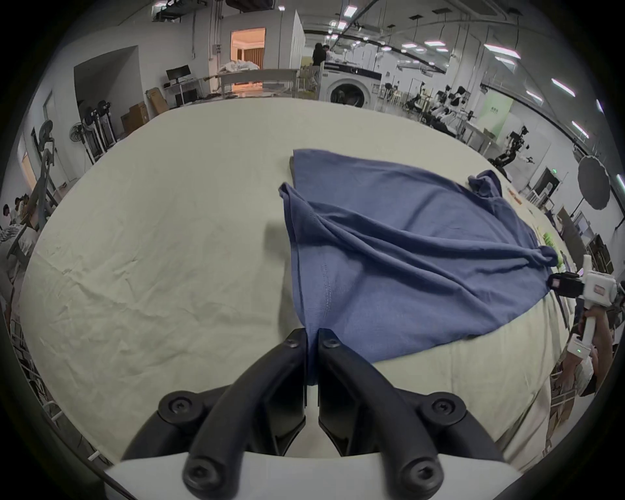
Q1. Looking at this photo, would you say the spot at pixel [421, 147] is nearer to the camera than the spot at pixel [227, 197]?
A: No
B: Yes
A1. A: No

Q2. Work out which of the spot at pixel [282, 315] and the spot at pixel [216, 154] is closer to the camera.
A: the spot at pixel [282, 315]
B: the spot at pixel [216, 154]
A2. A: the spot at pixel [282, 315]

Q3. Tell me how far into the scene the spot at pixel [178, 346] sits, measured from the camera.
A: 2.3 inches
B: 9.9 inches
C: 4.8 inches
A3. C: 4.8 inches

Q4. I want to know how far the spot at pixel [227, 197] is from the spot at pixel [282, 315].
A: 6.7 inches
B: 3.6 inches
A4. A: 6.7 inches

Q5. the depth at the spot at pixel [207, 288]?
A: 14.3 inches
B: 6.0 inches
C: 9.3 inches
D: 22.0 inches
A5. B: 6.0 inches

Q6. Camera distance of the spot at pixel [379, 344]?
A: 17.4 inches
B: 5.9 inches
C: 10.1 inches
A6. B: 5.9 inches

